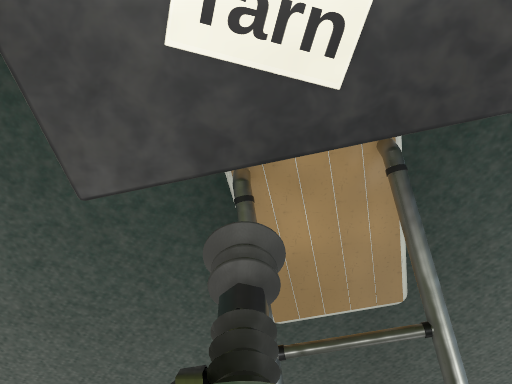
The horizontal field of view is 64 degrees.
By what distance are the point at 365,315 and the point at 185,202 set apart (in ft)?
3.004

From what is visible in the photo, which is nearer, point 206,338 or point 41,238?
point 41,238

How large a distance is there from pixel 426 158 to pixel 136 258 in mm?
1093

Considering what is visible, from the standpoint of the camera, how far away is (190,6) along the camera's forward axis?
1.369 ft

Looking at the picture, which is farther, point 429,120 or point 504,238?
point 504,238

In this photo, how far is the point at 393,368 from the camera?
1930 millimetres

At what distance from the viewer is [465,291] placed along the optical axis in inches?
65.90

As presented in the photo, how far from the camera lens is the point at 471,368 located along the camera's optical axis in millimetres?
1942

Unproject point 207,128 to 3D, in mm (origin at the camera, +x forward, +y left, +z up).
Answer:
(492, 58, 76)

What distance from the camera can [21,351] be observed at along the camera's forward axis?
181.4 cm

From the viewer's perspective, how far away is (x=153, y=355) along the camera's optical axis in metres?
1.846

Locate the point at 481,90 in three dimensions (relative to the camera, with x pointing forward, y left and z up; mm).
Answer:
(475, -261, 118)

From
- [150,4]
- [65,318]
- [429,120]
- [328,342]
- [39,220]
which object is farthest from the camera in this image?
[65,318]

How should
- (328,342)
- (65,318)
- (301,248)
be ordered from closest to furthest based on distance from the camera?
(328,342)
(301,248)
(65,318)

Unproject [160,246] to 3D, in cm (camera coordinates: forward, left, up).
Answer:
(152.0, 35.4, -20.2)

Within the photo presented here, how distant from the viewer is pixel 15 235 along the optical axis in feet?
4.856

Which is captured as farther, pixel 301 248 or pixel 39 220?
pixel 39 220

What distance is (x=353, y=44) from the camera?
0.440 m

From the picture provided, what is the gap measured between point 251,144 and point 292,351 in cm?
67.4

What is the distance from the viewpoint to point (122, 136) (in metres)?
0.496

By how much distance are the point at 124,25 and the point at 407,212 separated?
2.742ft

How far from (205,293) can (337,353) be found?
694 mm

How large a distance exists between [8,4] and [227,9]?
0.731 feet
